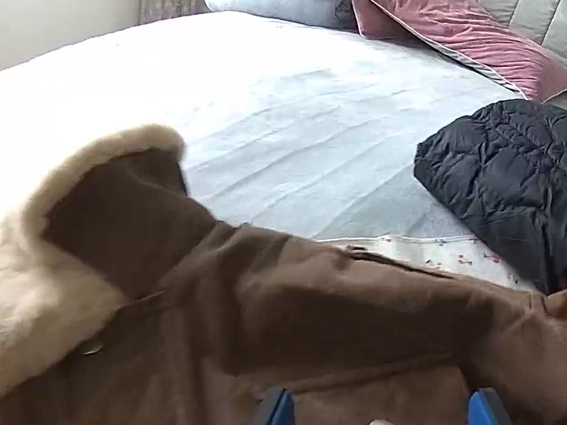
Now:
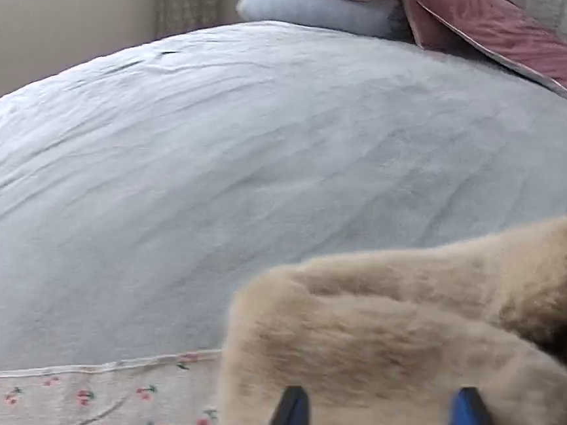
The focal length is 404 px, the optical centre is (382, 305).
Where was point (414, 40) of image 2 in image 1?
[357, 29]
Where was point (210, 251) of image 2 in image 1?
hidden
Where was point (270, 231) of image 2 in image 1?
hidden
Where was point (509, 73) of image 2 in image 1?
[447, 60]
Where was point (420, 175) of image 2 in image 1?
[256, 145]
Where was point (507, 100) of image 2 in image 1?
[420, 83]
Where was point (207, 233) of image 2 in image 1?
hidden
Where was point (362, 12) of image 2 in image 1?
[310, 3]
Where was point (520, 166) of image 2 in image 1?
[380, 138]
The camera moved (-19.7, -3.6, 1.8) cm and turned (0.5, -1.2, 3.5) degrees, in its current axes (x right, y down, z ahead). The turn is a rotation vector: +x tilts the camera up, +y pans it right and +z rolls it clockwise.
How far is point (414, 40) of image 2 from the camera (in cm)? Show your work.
Match in image 1: (357, 29)
Lens distortion: too large to triangulate
Depth by eye ≈ 102.1 cm
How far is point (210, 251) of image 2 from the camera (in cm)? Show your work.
Match in image 1: hidden, so can't triangulate
Depth by eye ≈ 28.7 cm
